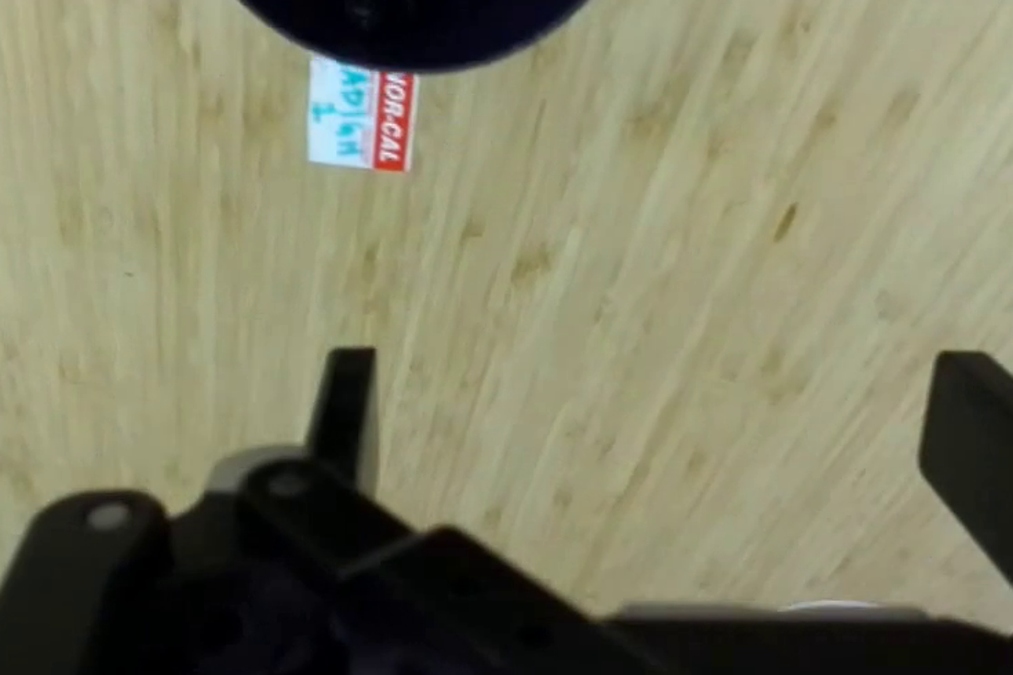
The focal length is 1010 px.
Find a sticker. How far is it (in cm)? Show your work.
Location: (361, 98)
Endpoints: (309, 110), (410, 120)
Apparent size = √((410 - 309)² + (120 - 110)²) = 101 px
True size ≈ 3.7 cm
Distance from the camera = focal length · true size / apparent size = 1010 · 3.7 / 101 = 37.0 cm
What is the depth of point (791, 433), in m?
0.48
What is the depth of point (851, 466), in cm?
50.3
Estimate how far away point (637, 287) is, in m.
0.42
